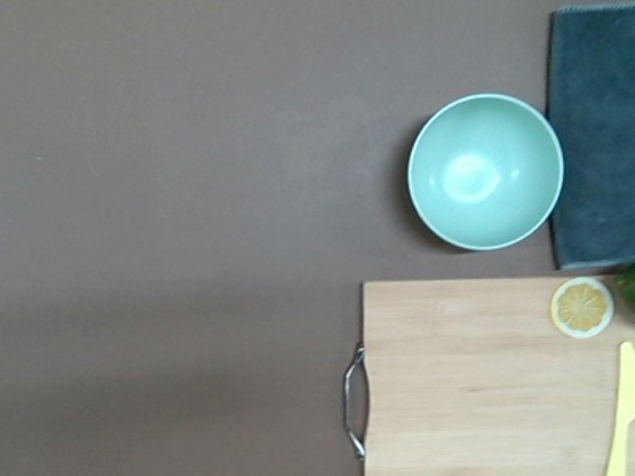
How much is the width of the green bowl at <485, 164>?
A: 291 millimeters
B: 134 millimeters
Answer: B
what is distance of the green bowl at <485, 164> to the camera
A: 573 millimeters
B: 1506 millimeters
C: 929 millimeters
D: 353 millimeters
Answer: A
Depth to the wooden board at <491, 407>, please.
A: 600 millimeters
B: 313 millimeters
Answer: A
